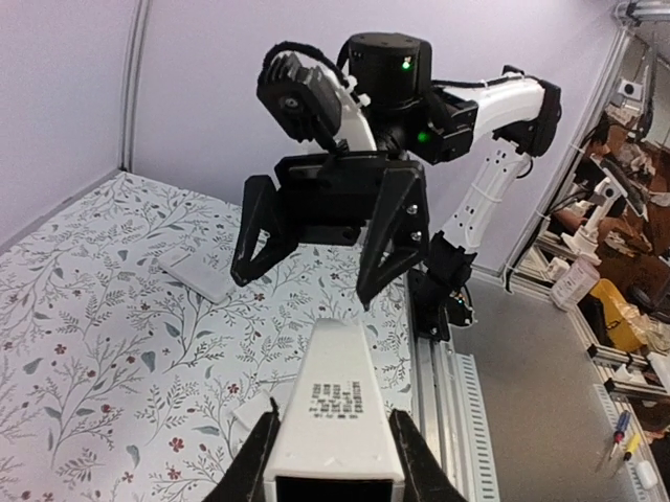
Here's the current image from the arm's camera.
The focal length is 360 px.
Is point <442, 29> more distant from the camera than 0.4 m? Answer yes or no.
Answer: yes
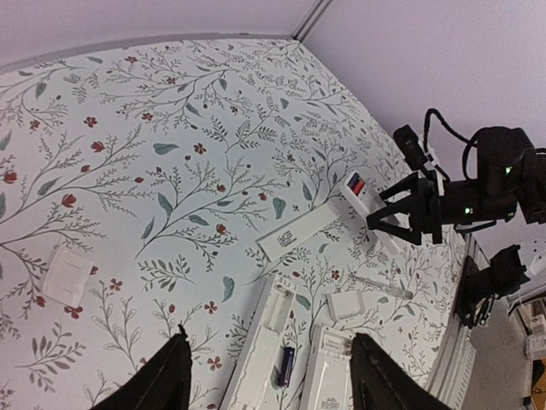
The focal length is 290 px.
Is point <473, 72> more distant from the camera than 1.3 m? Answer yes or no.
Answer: no
